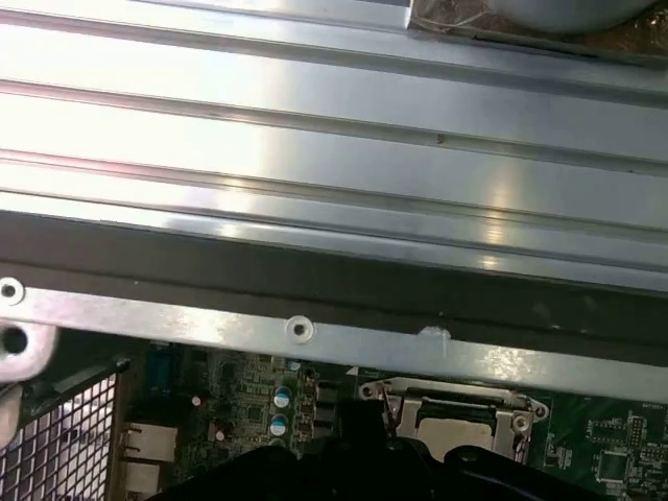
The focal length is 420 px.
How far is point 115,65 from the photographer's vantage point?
0.24 metres

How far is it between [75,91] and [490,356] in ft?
0.89

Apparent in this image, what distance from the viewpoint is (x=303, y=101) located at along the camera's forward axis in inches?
9.64

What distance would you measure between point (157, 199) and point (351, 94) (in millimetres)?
131

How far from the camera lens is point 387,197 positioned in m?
0.25

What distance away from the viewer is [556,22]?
0.23 m

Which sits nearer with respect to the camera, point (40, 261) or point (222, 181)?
point (40, 261)

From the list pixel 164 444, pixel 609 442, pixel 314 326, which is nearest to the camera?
pixel 314 326

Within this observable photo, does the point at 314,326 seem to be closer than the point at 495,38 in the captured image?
Yes

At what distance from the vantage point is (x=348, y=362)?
0.233 ft

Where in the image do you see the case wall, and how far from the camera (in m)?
[314,334], 0.071 m

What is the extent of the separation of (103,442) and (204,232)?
118 mm

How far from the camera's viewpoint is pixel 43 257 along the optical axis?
0.07 meters

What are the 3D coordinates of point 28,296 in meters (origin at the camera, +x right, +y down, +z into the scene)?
(-0.052, 0.007, 0.071)

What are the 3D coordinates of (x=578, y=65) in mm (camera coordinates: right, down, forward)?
(147, -113, 244)

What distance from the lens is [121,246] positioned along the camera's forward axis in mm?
70

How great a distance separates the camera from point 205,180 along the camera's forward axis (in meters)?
0.25

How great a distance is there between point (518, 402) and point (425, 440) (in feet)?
0.18

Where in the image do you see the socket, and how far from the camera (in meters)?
(444, 395), 0.220 meters
